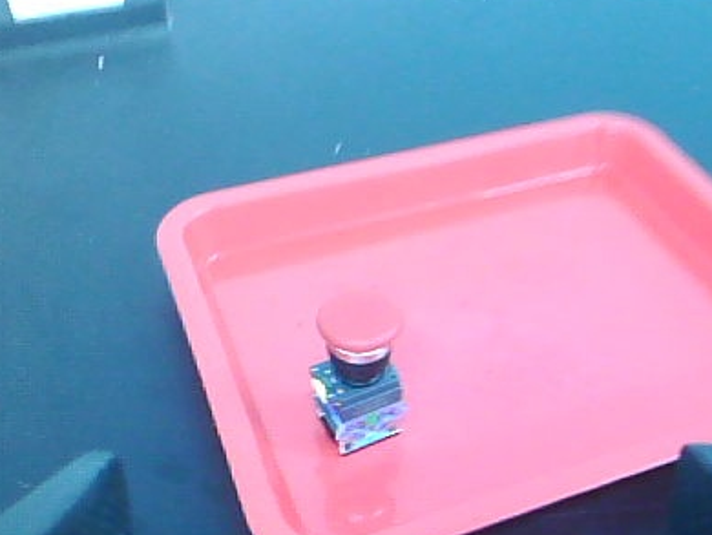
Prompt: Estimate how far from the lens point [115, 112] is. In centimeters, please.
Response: 66.9 centimeters

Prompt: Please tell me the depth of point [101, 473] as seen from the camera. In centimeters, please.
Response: 10.7 centimeters

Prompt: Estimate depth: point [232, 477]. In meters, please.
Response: 0.388 meters

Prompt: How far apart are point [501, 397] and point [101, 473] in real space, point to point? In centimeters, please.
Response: 36.8 centimeters

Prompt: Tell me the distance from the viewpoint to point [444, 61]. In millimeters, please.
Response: 732 millimeters

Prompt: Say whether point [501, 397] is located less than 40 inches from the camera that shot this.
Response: yes

